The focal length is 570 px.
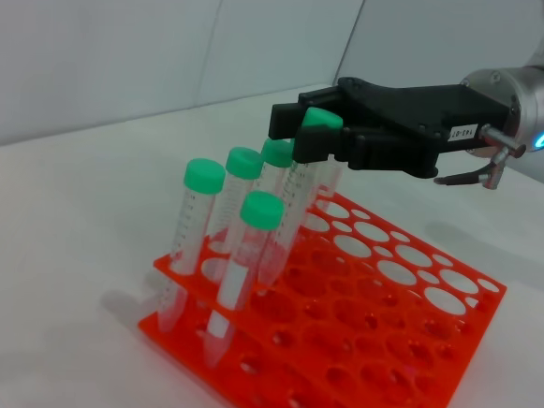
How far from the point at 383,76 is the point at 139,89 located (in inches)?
19.90

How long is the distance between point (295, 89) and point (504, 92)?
56.5 cm

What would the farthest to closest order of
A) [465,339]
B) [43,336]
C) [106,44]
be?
[106,44]
[465,339]
[43,336]

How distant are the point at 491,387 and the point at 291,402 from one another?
0.550ft

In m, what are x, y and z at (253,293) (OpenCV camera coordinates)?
(-0.011, 0.052, 0.330)

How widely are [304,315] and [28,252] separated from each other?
0.622 ft

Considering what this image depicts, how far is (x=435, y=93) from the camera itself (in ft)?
1.15

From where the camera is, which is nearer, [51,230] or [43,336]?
[43,336]

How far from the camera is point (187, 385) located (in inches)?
12.74

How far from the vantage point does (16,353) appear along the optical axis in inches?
12.03

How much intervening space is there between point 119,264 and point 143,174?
5.44 inches

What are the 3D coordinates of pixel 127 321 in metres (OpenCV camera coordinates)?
(-0.088, 0.072, 0.351)

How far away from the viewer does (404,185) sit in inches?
27.55

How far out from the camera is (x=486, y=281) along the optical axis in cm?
44.9

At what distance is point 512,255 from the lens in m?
0.62

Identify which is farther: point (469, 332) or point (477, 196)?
point (477, 196)

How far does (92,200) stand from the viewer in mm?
453

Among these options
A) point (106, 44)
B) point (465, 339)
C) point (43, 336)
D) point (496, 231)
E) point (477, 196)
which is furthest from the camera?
point (477, 196)

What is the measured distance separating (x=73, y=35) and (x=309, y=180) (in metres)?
0.29

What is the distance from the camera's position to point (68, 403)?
0.948 ft

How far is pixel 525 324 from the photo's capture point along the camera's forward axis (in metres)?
0.50

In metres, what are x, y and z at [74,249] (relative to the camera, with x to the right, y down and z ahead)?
(-0.136, 0.031, 0.394)

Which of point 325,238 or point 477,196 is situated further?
point 477,196
